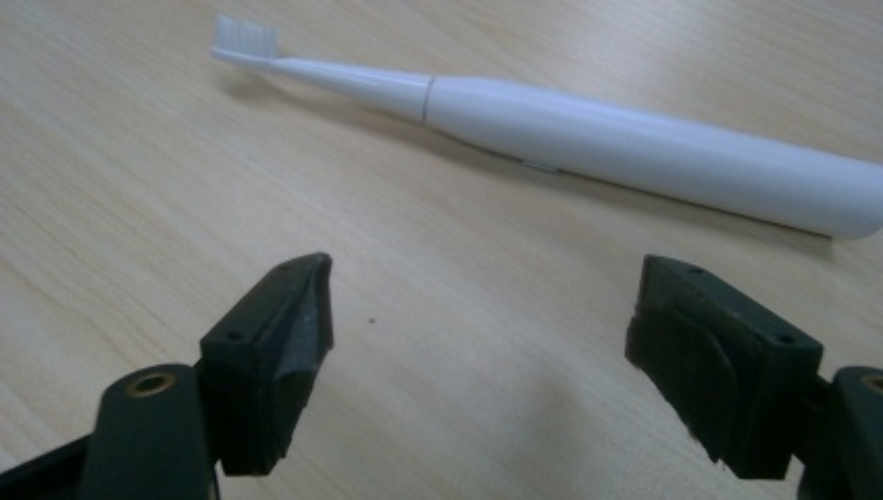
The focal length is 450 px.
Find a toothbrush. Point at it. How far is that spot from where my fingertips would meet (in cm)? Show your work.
Where the fingertips would meet: pixel (476, 276), depth ≈ 11.2 cm
Toothbrush: pixel (800, 188), depth ≈ 14.3 cm
Ahead = object depth − fingertip depth = 14.3 − 11.2 = 3.1 cm
Right of the fingertips ≈ 10.6 cm
Down from the fingertips ≈ -2.6 cm
Total distance = √(ahead² + right² + down²) = √(3.1² + 10.6² + (-2.6)²) = 11.3 cm
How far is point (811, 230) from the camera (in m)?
0.154
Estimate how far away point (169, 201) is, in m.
0.145
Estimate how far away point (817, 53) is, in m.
0.205
